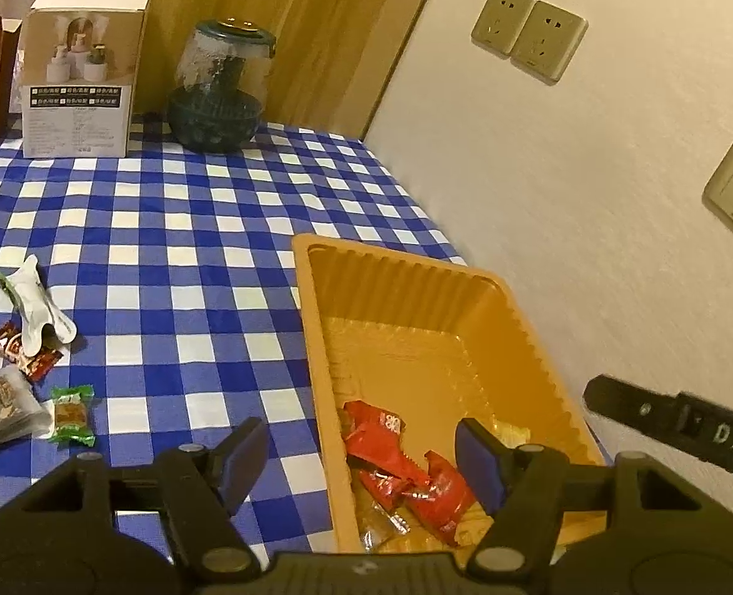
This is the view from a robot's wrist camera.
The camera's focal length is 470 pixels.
Q1. Distance of the green candy at (71, 415) from the lens? (Unit: inches)
A1. 9.2 in

Q2. What's the distance to the white wrapper at (36, 302) from the camera position? (Unit: inches)
A2. 10.8 in

Q3. Please tell me the depth of the surface at (694, 530) as seen from the camera. (Unit: inches)
A3. 2.2 in

Q4. Looking at this photo, would you say the surface at (110, 207) is nearer to the camera than the red candy at (22, 351)? True or false?
A4. false

Q5. Work out how much farther the surface at (466, 117) lies from the camera than the white box at (79, 73) does. (Unit: inches)
A5. 7.4 in

Q6. Distance from the green candy at (71, 415) to the orange plastic tray at (526, 348)? (Unit: inches)
A6. 13.9 in

Q7. Which is closer to the camera if you compare the orange plastic tray at (526, 348) and the surface at (482, 105)?
A7. the orange plastic tray at (526, 348)

Q8. Could you check which is nearer to the camera, the surface at (618, 434) or the surface at (219, 6)?
A8. the surface at (618, 434)

